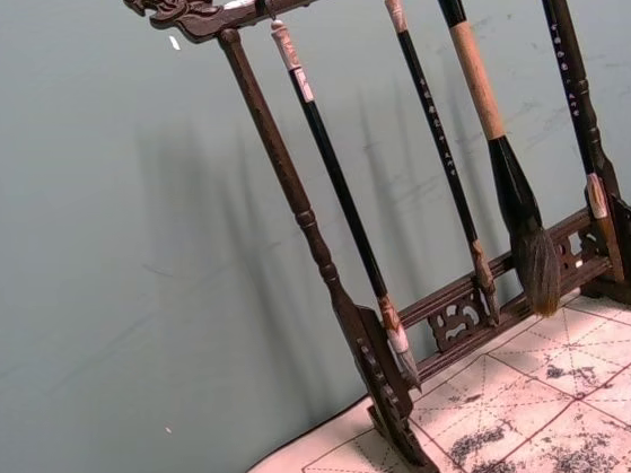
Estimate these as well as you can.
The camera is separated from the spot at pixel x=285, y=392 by 394 millimeters.
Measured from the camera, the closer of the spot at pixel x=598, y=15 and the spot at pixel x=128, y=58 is the spot at pixel x=128, y=58.
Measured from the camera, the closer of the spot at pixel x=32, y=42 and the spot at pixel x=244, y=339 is the spot at pixel x=32, y=42.
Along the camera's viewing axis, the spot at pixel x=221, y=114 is 352 millimeters out.
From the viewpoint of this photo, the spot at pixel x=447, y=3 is 290 millimeters away.
